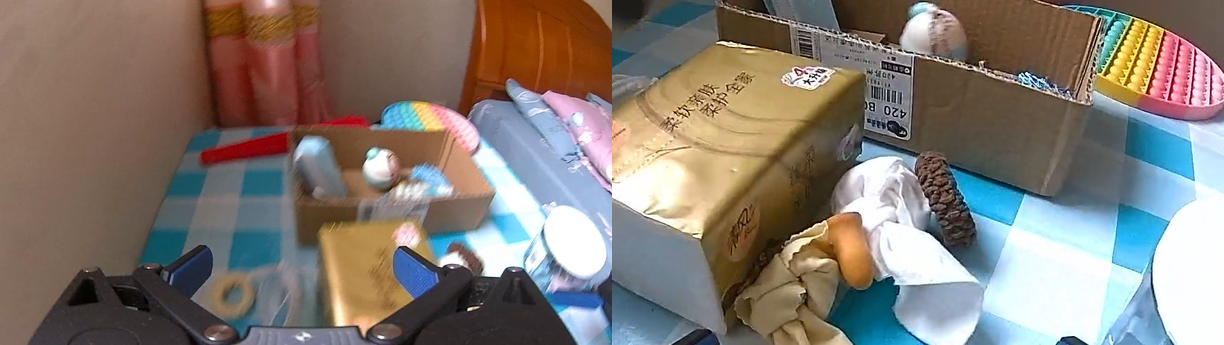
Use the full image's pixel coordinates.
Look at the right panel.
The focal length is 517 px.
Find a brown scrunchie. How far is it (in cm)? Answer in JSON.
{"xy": [944, 197], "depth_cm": 22.3}
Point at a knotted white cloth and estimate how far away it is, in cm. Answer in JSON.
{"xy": [906, 228], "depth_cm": 21.1}
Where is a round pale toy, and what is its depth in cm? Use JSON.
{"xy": [934, 30], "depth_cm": 32.1}
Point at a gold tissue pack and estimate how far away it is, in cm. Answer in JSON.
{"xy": [699, 172], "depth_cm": 18.4}
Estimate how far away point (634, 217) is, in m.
0.17
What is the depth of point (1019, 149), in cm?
26.4
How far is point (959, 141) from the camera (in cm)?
27.7
